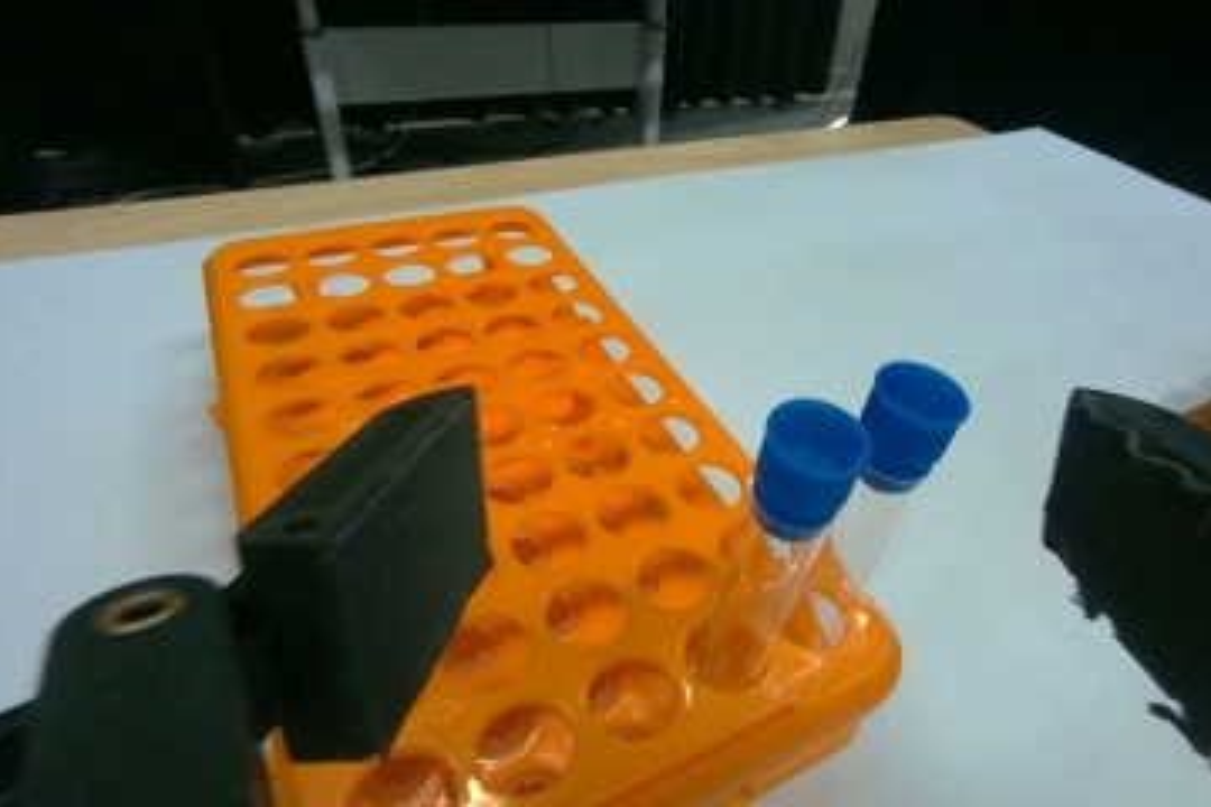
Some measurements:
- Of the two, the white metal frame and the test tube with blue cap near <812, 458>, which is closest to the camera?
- the test tube with blue cap
